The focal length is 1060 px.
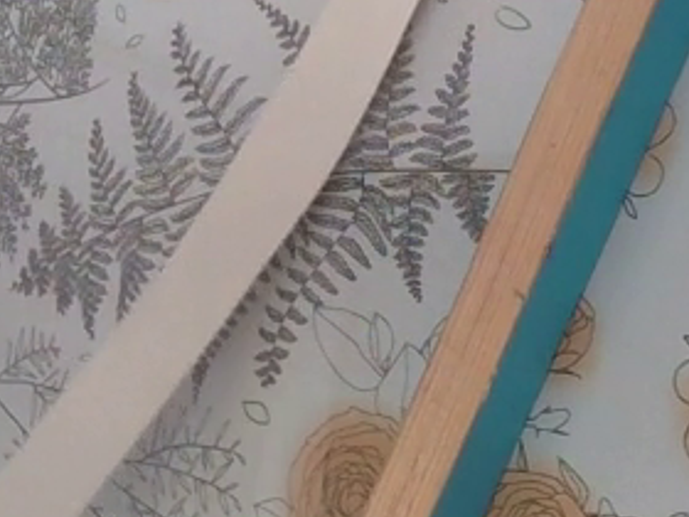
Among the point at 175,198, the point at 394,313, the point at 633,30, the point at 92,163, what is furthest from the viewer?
the point at 92,163

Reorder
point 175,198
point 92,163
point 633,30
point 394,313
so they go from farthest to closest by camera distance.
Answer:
point 92,163 → point 175,198 → point 394,313 → point 633,30

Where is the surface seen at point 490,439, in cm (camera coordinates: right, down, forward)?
(2.8, 3.4, 19.9)

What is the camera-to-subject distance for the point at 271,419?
9.74 inches

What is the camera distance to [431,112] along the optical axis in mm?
234

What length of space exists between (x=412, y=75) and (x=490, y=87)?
0.022 m

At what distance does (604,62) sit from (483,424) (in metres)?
0.070

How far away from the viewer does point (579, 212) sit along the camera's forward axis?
19.4 centimetres

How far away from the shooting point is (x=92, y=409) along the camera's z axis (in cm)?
27.8

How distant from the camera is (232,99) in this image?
274 millimetres

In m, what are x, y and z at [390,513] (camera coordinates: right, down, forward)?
(0.009, 0.047, 0.199)

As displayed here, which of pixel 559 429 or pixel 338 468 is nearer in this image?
pixel 559 429

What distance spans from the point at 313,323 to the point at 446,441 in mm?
59

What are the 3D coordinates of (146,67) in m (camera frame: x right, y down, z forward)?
(-0.054, -0.053, 0.297)

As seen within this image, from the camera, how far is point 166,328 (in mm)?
270

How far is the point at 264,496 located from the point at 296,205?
0.220 feet

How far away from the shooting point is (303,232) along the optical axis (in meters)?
0.251

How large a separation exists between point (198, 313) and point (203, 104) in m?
0.056

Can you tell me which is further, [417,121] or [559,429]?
[417,121]

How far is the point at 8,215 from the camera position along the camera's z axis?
1.059 feet

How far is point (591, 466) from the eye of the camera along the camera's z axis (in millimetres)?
198

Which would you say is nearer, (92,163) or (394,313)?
(394,313)

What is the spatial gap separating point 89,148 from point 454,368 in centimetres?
15.1
